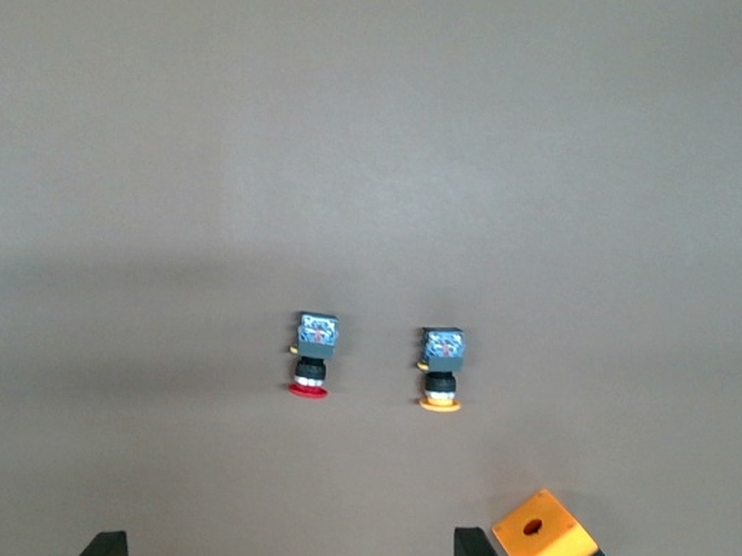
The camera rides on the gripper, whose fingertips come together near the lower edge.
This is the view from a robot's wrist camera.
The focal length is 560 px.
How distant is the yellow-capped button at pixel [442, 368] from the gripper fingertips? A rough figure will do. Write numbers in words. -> Thirty-seven centimetres
